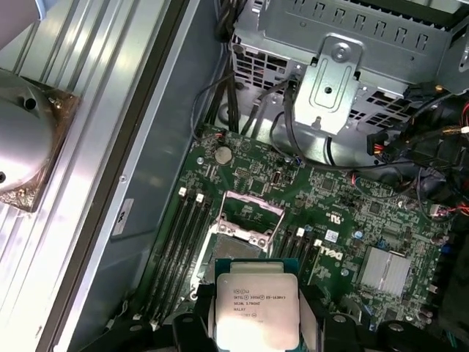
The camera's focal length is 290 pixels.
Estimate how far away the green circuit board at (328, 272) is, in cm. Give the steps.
Real size ≈ 30.1 cm
Endpoints: (164, 216), (422, 304)
Apparent size = sqrt((422 - 164)^2 + (304 - 216)^2) = 273 px
Depth = focal length * real size / apparent size = 290 * 30.1 / 273 = 32.0 cm
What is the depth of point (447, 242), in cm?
31.1
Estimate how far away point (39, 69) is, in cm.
38.0
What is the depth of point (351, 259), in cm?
32.0
